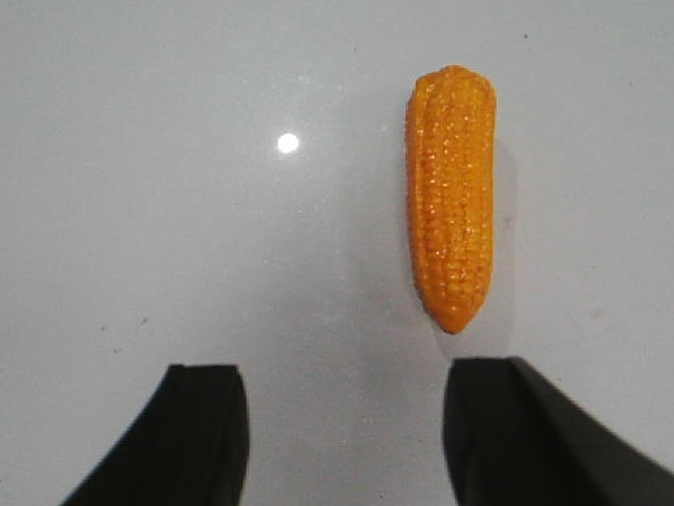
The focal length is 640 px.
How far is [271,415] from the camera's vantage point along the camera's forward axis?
318 mm

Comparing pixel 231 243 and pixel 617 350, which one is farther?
pixel 231 243

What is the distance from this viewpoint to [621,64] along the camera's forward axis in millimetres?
360

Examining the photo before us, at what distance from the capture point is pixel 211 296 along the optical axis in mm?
344

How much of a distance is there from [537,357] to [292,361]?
0.119 m

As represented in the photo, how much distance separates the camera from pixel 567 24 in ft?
1.228

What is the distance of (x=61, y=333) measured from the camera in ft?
1.143

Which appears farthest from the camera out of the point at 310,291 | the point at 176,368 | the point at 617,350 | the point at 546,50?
the point at 546,50

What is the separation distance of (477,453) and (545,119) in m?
0.299

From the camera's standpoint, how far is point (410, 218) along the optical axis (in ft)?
1.003

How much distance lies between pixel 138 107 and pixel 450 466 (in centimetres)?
34.5

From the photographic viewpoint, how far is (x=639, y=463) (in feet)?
0.265

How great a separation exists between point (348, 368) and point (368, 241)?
0.223 feet

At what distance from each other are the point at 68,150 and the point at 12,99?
6.2 centimetres

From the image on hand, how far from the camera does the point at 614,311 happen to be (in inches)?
12.30

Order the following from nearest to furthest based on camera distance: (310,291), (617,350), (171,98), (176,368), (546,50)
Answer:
1. (176,368)
2. (617,350)
3. (310,291)
4. (546,50)
5. (171,98)

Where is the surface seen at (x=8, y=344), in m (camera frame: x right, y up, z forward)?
(-0.178, -0.050, 0.351)

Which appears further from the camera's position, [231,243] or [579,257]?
[231,243]

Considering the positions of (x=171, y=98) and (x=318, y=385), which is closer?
(x=318, y=385)

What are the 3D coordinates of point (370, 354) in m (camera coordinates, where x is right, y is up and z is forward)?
(0.017, -0.050, 0.322)

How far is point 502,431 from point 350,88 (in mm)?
313

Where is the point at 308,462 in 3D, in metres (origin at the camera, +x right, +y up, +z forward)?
(-0.014, -0.099, 0.308)

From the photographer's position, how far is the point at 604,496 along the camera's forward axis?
7.5 centimetres
